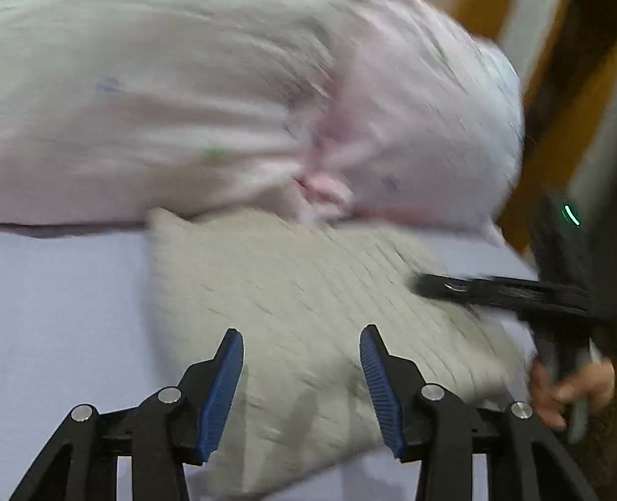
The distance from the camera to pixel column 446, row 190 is 45.4 cm.
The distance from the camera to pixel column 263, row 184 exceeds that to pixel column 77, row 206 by 9.3 cm.
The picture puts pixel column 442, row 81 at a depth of 36.2 cm.
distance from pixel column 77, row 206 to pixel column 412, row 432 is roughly 30.1 cm
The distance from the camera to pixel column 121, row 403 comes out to 14.7 cm.
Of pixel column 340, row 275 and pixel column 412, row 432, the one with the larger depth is pixel column 340, row 275.
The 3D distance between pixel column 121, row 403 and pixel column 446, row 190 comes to 48.9 cm.
